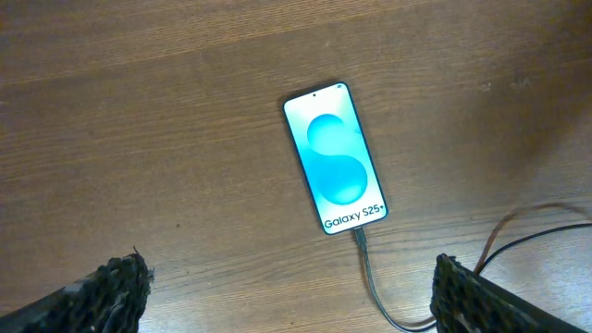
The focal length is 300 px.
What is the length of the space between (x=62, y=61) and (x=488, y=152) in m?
0.50

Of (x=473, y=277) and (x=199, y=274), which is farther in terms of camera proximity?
(x=199, y=274)

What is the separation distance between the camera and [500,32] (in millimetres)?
332

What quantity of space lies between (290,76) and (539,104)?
283 mm

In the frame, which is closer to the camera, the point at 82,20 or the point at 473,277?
the point at 473,277

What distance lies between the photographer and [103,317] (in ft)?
0.25

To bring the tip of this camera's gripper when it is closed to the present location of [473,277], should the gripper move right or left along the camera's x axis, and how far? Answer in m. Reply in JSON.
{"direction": "right", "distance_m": 0.047}

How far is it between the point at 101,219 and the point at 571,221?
1.789 feet

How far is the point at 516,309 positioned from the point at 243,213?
0.30 meters

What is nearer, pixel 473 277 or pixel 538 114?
pixel 473 277

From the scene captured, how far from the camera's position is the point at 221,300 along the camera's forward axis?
0.35 meters

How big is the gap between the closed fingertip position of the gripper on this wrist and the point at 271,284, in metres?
0.28

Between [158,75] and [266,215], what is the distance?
7.95 inches

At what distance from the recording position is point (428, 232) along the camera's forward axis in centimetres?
34.5

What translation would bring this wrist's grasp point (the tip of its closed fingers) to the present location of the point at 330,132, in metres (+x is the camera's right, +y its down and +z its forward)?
(0.038, -0.072, 0.236)

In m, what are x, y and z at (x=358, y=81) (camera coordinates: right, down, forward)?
(0.069, -0.096, 0.337)

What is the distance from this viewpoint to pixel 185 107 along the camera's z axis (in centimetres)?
34.1

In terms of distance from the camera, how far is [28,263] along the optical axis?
0.35 m

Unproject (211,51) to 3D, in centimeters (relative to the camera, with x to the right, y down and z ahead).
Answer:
(-9.6, -13.1, 33.7)

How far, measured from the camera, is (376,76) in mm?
336

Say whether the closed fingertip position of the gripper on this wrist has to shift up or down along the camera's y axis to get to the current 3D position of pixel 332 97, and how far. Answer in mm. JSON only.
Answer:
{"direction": "up", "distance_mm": 110}

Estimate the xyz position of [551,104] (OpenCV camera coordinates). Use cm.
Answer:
(28.7, -7.0, 33.5)

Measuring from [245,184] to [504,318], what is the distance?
0.982ft

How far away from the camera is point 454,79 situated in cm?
33.5

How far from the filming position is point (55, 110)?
0.34m
